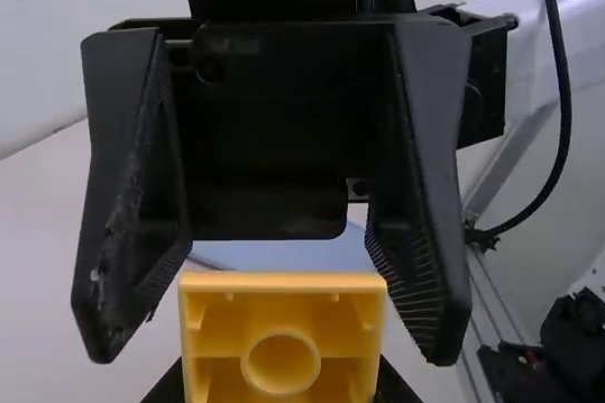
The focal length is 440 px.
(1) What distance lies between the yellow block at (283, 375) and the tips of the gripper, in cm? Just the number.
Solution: 1.8
